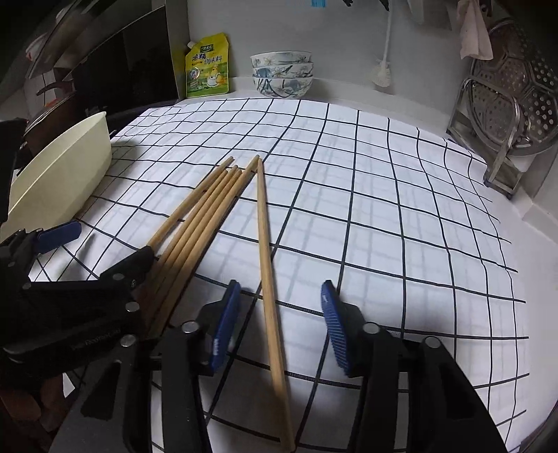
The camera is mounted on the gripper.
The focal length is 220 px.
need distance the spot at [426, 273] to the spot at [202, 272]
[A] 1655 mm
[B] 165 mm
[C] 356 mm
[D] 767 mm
B
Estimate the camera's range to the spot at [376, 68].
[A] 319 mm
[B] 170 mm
A
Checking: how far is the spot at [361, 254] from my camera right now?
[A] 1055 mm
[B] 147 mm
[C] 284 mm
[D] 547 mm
B
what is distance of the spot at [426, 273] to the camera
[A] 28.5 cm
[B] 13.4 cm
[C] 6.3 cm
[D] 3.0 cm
B
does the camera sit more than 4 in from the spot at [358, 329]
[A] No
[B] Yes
A
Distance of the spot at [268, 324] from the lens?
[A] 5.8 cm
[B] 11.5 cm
B
